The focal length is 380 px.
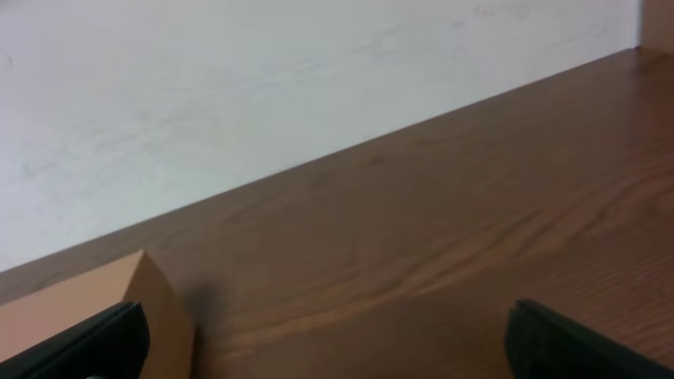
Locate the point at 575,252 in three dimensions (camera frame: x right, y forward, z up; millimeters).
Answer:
(195, 314, -52)

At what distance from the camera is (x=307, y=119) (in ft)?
1.980

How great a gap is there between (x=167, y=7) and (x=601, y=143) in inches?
22.27

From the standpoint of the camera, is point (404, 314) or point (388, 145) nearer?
point (404, 314)

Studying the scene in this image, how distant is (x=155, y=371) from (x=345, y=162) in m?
0.393

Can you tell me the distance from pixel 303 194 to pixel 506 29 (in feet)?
1.320

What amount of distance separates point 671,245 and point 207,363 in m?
0.385

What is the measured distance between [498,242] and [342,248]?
0.154 metres

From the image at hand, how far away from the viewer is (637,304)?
0.261 meters

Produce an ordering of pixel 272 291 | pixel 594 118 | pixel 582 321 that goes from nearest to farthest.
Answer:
pixel 582 321
pixel 272 291
pixel 594 118

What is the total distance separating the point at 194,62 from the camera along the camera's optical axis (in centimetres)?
53.8

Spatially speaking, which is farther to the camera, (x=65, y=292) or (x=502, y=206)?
(x=502, y=206)

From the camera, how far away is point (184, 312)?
35.9cm

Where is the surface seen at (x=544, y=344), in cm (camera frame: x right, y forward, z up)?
(4.4, 8.0, -3.3)

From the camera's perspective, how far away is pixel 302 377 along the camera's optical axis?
0.946 ft

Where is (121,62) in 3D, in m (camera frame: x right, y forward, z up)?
(-0.306, 0.523, 0.181)

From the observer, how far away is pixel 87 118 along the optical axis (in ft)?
1.804

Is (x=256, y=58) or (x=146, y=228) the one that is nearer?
(x=256, y=58)

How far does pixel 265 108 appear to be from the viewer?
0.585 m

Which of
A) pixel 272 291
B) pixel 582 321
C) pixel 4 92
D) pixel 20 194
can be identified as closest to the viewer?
pixel 582 321

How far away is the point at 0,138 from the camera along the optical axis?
54.3 cm

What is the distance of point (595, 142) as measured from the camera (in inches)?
17.18

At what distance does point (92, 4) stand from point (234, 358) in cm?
48.6
